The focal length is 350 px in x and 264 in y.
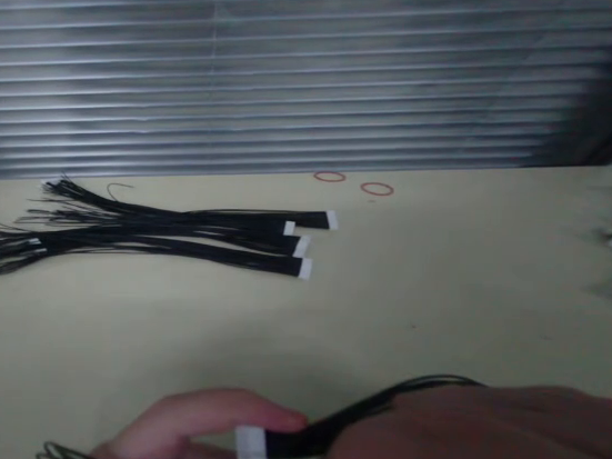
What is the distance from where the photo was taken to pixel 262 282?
0.31 meters

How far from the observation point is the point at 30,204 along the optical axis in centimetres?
33.1

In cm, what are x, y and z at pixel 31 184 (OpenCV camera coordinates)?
(-33.3, -7.7, 35.8)

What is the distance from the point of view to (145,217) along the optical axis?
353mm

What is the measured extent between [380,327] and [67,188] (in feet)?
1.23

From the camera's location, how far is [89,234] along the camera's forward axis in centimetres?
31.0

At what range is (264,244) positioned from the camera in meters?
0.35

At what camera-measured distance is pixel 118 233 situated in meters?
0.32

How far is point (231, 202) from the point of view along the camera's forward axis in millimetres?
412

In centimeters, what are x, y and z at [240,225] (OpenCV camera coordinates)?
(-6.5, -0.5, 36.9)

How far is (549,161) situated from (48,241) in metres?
0.66

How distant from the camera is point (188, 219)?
1.192ft

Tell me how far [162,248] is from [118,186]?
15.4 centimetres

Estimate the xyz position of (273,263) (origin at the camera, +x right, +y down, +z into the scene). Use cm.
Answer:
(-2.9, 4.0, 33.1)

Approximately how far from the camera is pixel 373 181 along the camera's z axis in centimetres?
53.3

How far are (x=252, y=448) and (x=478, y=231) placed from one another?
38.6 centimetres
